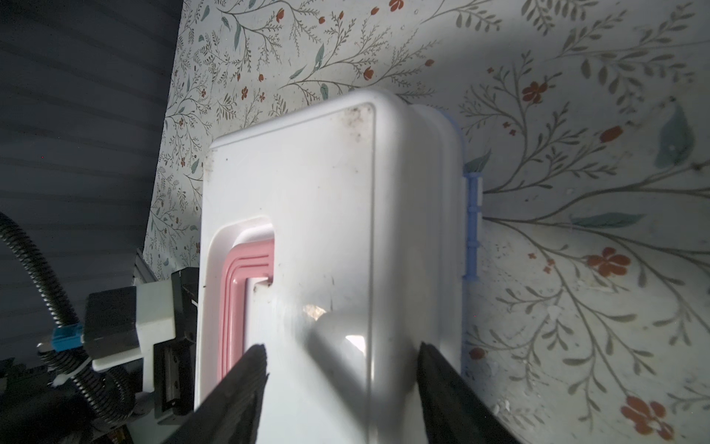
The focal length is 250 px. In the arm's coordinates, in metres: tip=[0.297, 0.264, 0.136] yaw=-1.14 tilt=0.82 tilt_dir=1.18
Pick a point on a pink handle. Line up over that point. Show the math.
Pink handle: at (250, 258)
Going straight down, the gripper lands at: (341, 357)
Offset right in the picture: about -0.065 m
Offset up in the picture: about 0.033 m
Picture right, in the arm's axes = (cos(yaw), sin(yaw)) = (cos(-1.14), sin(-1.14)) = (0.418, -0.909)
Picture up, in the arm's axes = (-sin(yaw), cos(yaw)) = (0.909, 0.418)
Move = offset right * picture right + offset up * picture up = -0.065 * (0.418, -0.909) + 0.033 * (0.909, 0.418) = (0.003, 0.073) m
Goal = tip + move = (0.297, 0.264) + (0.003, 0.073) = (0.300, 0.337) m
Length of the move = sqrt(0.003^2 + 0.073^2) = 0.073 m
Already lined up (within 0.02 m)? 0.073 >= 0.02, so no
